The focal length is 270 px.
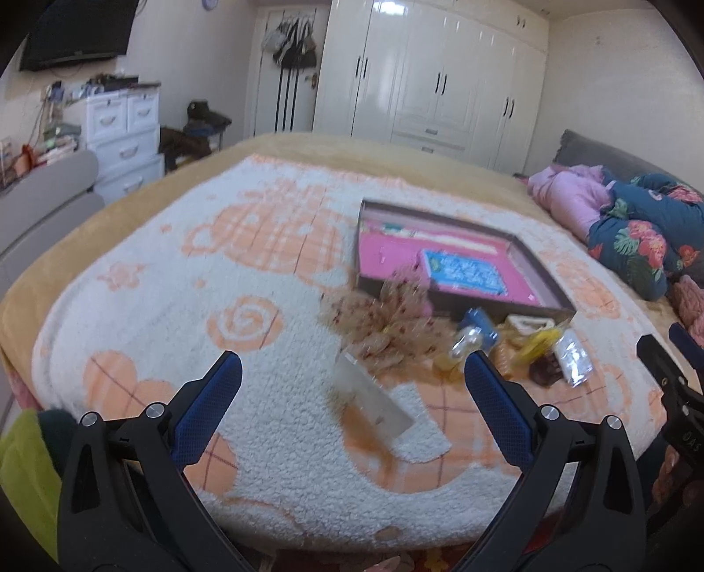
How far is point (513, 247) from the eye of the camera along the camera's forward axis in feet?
1.452

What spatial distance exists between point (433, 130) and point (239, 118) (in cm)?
222.9

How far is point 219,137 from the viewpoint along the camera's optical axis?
1942 millimetres

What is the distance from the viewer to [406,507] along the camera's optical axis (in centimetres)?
12.9

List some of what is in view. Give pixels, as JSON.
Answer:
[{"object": "clear flat plastic packet", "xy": [374, 403]}]

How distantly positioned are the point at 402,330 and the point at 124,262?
1.063 ft

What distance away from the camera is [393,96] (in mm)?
2195

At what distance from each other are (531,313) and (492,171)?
1654 mm

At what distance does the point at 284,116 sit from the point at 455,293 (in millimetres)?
3339

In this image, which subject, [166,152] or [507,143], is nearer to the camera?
[166,152]

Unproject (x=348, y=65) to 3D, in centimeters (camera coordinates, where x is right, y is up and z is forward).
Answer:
(-3.4, 208.1, 202.0)

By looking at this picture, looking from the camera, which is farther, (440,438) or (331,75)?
(331,75)

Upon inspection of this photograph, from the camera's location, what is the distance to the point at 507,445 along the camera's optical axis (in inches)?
2.46

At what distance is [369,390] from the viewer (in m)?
0.164

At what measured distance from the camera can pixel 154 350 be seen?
0.174 meters

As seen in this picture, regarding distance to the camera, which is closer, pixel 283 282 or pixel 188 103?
pixel 283 282

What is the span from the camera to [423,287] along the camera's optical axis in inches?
8.70

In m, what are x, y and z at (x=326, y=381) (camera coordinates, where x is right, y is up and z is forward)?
(-0.019, -0.075, 0.191)
